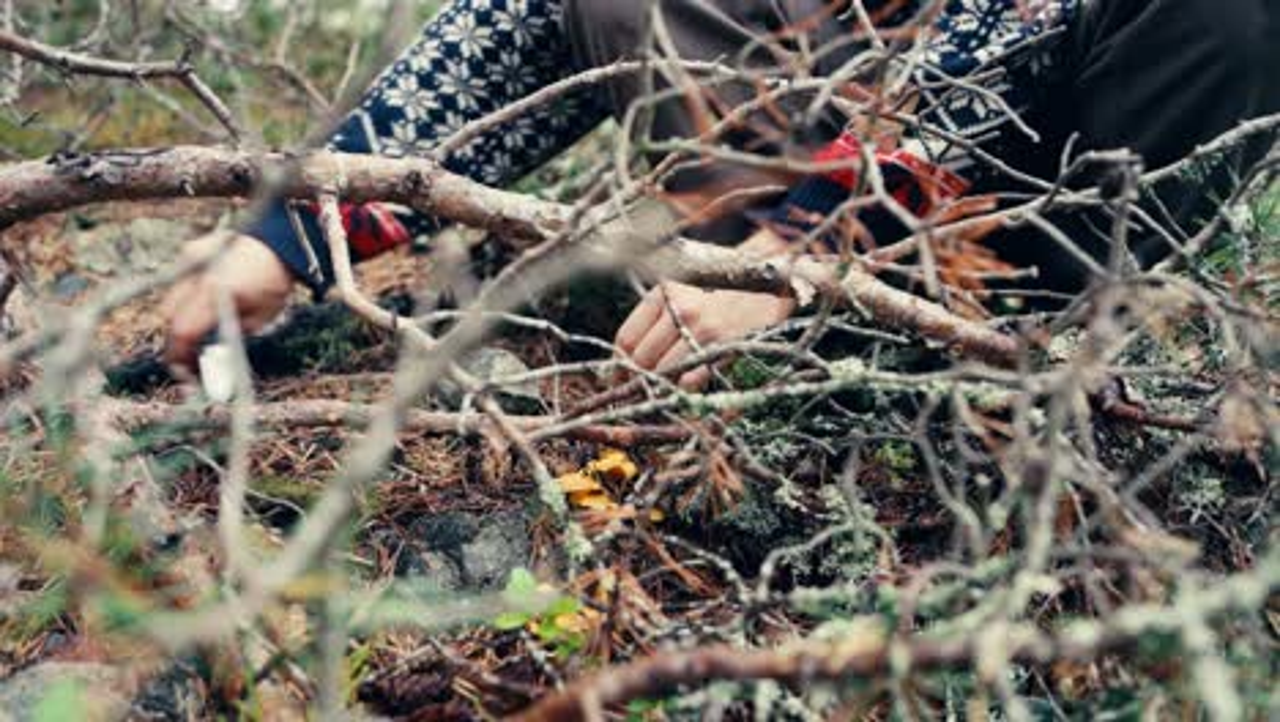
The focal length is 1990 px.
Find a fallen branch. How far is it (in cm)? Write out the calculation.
Location: (362, 417)
Endpoints: (105, 411), (685, 433)
Size in the image = sqrt((685 - 105)^2 + (433 - 411)^2) = 580 px
True size ≈ 33.6 cm
Depth = focal length * true size / size in the image = 1990 * 33.6 / 580 = 115.3 cm
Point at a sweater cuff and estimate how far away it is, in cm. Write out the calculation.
Location: (296, 242)
Endpoints: (269, 209), (329, 285)
Size in the image = sqrt((329 - 269)^2 + (285 - 209)^2) = 97 px
True size ≈ 6.7 cm
Depth = focal length * true size / size in the image = 1990 * 6.7 / 97 = 137.5 cm
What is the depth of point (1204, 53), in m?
1.23
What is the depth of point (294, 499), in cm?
119.2
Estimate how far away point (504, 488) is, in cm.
122.3
